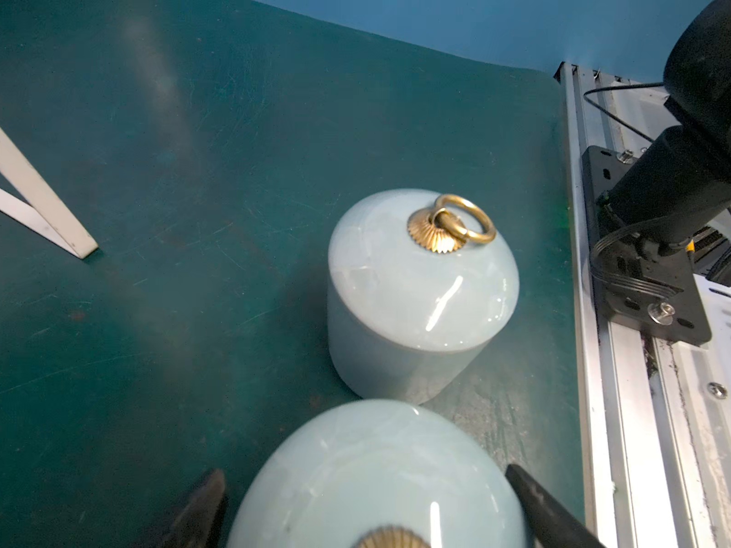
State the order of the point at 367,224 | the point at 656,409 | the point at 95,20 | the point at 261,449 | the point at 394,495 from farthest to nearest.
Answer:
the point at 95,20, the point at 656,409, the point at 261,449, the point at 367,224, the point at 394,495

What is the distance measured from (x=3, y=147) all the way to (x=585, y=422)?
31.0 centimetres

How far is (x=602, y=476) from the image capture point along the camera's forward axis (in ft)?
0.50

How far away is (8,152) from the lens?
13.6 cm

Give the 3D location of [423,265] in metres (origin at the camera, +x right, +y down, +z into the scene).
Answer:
(0.019, -0.002, 0.103)

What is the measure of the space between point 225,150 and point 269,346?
16.4cm

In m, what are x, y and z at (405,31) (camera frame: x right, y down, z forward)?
(0.055, -0.309, 0.436)

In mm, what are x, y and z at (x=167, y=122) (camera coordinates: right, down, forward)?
(-163, -116, 256)

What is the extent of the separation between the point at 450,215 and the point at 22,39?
17.15 inches

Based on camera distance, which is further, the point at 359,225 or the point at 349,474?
the point at 359,225

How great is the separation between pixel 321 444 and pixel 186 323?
0.13 meters

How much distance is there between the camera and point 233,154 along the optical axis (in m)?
0.25

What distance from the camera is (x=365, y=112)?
30.3 cm

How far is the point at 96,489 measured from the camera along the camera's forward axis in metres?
0.12

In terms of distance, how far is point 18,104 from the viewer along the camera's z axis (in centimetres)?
24.4

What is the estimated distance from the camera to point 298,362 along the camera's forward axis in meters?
0.16

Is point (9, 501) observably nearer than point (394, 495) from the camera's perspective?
No

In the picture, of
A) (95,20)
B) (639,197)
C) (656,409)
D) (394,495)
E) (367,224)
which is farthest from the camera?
(95,20)

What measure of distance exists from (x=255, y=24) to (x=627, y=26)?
1.443ft

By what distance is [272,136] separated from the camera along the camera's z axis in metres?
0.27

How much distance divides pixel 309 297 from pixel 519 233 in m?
0.17

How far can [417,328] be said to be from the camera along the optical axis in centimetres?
10.0

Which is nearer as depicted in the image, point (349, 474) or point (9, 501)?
point (349, 474)
